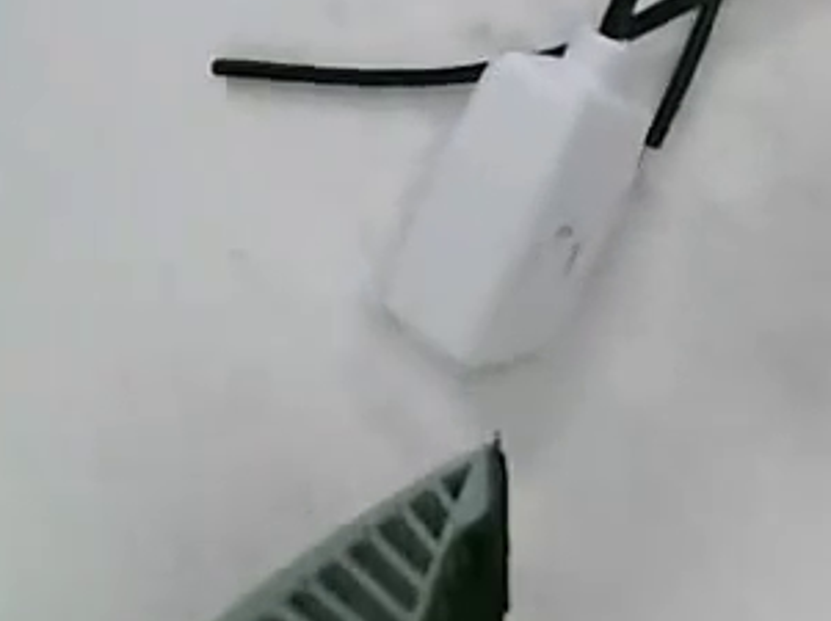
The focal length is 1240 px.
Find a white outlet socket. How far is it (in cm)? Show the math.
Pixel: (520, 202)
Endpoints: (437, 351), (603, 37)
Apparent span = sqrt((603 - 437)^2 + (351 - 37)^2) = 355 px
Real span ≈ 5.6 cm
Distance from the camera = focal length * real span / apparent span = 1240 * 5.6 / 355 = 19.6 cm
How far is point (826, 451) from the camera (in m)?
0.205
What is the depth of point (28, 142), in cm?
26.2
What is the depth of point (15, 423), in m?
0.267
